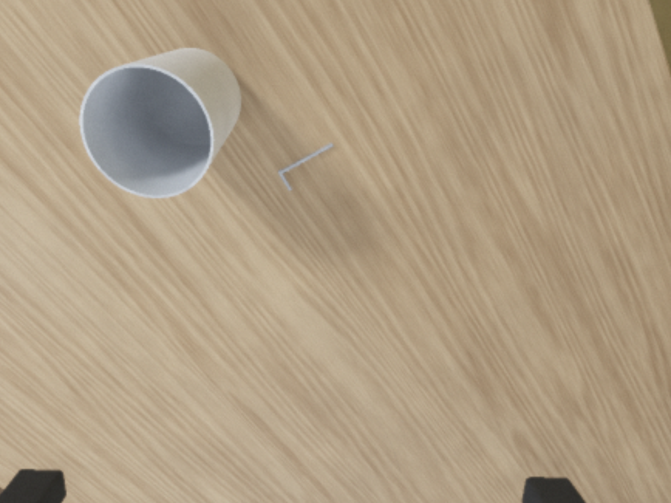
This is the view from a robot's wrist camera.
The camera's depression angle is 63°.
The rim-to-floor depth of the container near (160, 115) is 0.084 meters.
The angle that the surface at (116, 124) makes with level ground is 89°.
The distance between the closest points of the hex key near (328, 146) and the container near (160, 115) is 0.037 meters.
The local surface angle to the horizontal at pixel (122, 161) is 90°.
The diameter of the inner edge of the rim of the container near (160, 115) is 0.055 meters.
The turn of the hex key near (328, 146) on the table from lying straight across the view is 28°.
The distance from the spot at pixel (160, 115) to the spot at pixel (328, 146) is 0.102 meters.
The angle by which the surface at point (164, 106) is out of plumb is 90°.
